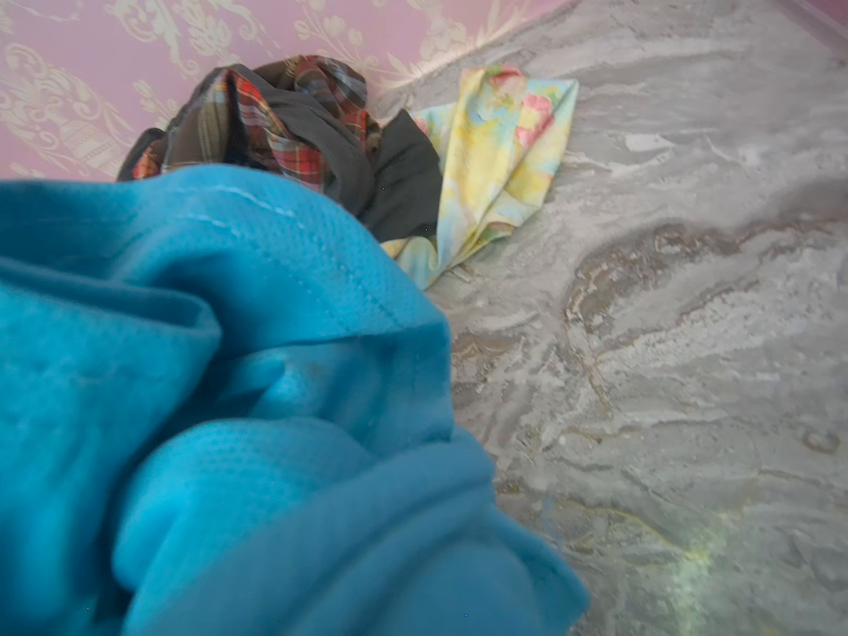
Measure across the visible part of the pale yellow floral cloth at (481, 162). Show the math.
Physical size ≈ 18.2 cm
Edge pixels: (457, 264), (504, 66)
Size in the image = √((504 − 457)² + (264 − 66)²) = 204 px
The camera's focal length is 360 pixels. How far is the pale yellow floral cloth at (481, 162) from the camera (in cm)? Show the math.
Depth = focal length × physical size ÷ size in the image = 360 × 18.2 ÷ 204 = 32.1 cm
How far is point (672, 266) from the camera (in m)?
0.257
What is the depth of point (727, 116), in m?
0.290
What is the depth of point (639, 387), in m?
0.234
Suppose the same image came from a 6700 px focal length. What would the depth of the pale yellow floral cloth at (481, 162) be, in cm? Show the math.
Depth = focal length × physical size ÷ size in the image = 6700 × 18.2 ÷ 204 = 597.7 cm
